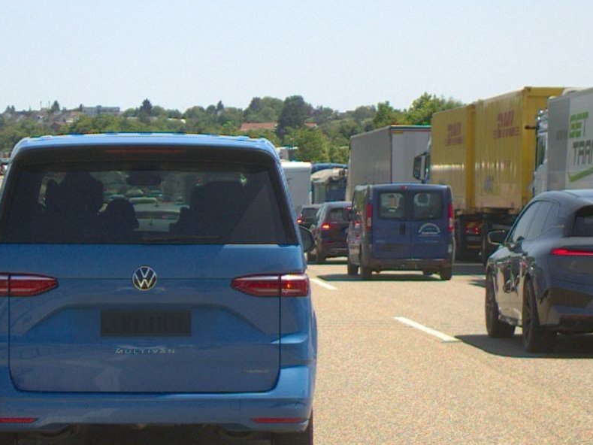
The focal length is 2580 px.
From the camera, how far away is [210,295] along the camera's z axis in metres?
13.4

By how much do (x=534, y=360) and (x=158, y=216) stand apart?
1242cm

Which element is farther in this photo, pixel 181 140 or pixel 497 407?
pixel 497 407

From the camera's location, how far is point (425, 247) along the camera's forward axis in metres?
51.6

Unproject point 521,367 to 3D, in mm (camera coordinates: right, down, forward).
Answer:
(2098, 1349, 24234)

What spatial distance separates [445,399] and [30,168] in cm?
739

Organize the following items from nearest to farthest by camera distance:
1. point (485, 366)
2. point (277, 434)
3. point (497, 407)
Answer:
point (277, 434)
point (497, 407)
point (485, 366)

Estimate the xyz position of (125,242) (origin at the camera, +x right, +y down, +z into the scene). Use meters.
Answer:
(-0.89, 0.10, 13.38)

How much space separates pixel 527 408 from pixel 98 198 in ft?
18.6

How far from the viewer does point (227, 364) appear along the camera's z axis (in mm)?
13399

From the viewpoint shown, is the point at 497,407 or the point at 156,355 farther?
the point at 497,407

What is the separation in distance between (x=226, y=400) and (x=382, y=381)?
29.3 ft

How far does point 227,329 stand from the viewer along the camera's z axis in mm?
13433

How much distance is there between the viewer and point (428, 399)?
66.6ft

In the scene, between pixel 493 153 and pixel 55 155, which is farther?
pixel 493 153

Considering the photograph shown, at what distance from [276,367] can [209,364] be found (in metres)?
0.35

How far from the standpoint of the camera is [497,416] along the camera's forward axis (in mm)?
18672

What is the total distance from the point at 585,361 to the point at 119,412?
41.8 feet

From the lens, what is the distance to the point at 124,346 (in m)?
13.4

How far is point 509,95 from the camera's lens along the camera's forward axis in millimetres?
63323

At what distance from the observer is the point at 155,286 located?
13.3m

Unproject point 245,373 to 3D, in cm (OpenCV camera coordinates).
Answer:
(-27, 78, 1340)

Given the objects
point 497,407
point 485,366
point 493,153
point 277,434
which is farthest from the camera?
point 493,153
